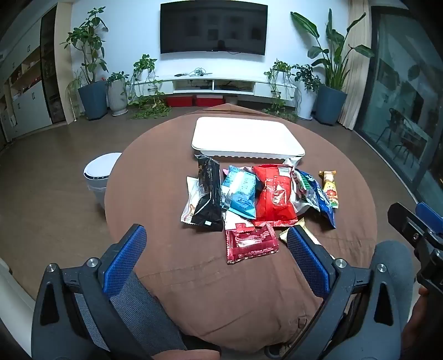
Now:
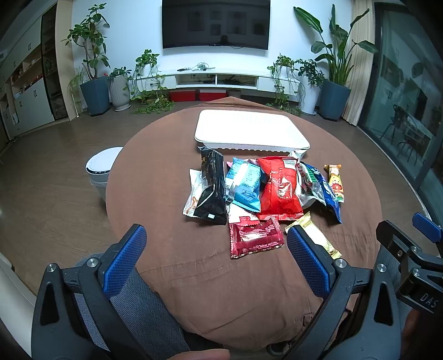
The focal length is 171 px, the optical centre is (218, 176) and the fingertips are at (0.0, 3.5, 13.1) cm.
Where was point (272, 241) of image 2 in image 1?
[267, 246]
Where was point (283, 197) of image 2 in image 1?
[277, 204]
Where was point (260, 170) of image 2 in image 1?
[255, 178]
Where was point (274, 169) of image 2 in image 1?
[269, 177]
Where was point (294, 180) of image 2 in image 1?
[289, 187]
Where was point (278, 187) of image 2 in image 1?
[273, 195]
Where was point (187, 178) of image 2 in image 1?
[185, 185]
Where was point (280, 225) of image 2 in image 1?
[275, 231]
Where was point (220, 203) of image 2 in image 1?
[217, 210]
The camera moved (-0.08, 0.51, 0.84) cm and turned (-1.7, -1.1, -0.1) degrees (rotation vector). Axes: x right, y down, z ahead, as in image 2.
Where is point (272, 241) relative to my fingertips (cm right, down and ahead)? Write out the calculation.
Same point in image 1: (267, 246)
Lens distortion: small
Corrected for the turn = (267, 246) rotated by (1.7, 1.1, 0.1) degrees = (270, 241)
Parallax in x = 270 - 272 = -2 px, too small to triangulate
Depth: about 23.1 cm
Right of the camera: about 8.0 cm
Down from the camera: about 9.5 cm
From the fingertips = (right, down, depth) - fingertips = (8.0, 9.5, 23.1) - (0.0, 3.5, 13.1) = (8.0, 6.0, 10.0) cm
Is that point where the fingertips would close? no
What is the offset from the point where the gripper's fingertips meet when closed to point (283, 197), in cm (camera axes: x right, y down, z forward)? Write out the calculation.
Same point in image 1: (277, 204)
Lens distortion: small
Corrected for the turn = (277, 204) rotated by (1.7, 1.1, 0.1) degrees = (280, 199)
Parallax in x = 280 - 283 = -3 px, too small to triangulate
Depth: about 26.1 cm
Right of the camera: about 10.5 cm
Down from the camera: about 3.4 cm
From the fingertips = (right, down, depth) - fingertips = (10.5, 3.4, 26.1) - (0.0, 3.5, 13.1) = (10.5, -0.1, 13.0) cm
Is that point where the fingertips would close? no
